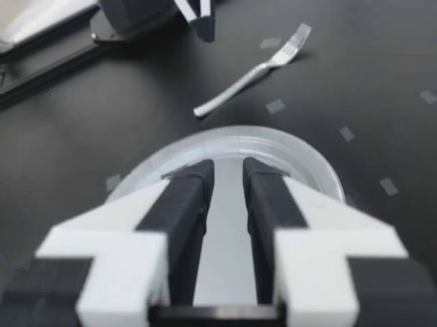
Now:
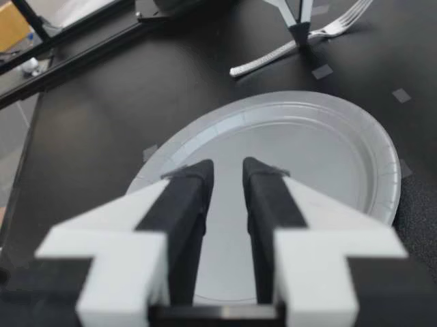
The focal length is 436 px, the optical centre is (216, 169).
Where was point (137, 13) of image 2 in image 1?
[93, 35]
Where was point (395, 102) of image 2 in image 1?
[343, 141]
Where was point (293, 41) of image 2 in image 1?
[248, 76]
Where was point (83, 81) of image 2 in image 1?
[39, 102]
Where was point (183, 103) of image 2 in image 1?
[144, 132]
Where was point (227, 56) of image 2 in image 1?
[185, 84]
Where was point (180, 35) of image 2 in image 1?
[138, 59]
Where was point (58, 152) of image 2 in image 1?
[18, 178]
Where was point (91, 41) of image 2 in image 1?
[45, 58]
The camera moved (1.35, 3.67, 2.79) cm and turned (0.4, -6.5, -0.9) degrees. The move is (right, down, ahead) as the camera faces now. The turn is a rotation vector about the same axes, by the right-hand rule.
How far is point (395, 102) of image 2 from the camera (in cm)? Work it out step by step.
In image 1: (343, 141)
Lens distortion: small
Corrected for the turn = (343, 141) rotated by (-0.4, 6.5, 0.9) degrees = (399, 145)
Shift in y = 145 - 102 = 43 px
Pixels from centre = 145 - 169 = -24 px
Depth = (focal length × move down - pixels from centre × move ahead) / shift = (436 × 3.67 - (-24) × 2.79) / 43 = (1600.12 - (-66.96)) / 43 = 1667.08 / 43 = 38.8 cm
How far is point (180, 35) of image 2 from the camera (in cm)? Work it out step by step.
In image 1: (138, 59)
Lens distortion: small
Corrected for the turn = (138, 59) rotated by (-0.4, 6.5, 0.9) degrees = (190, 63)
Shift in y = 63 - 35 = 28 px
Pixels from centre = 63 - 169 = -106 px
Depth = (focal length × move down - pixels from centre × move ahead) / shift = (436 × 3.67 - (-106) × 2.79) / 28 = (1600.12 - (-295.74)) / 28 = 1895.86 / 28 = 67.7 cm
